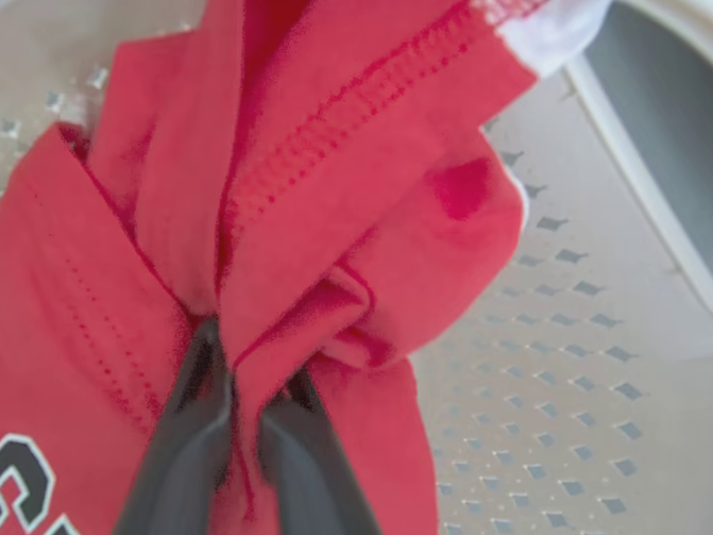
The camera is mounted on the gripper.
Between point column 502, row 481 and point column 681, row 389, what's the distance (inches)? 2.7
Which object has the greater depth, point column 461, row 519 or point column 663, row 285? point column 461, row 519
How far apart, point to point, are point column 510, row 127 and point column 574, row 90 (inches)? 0.7
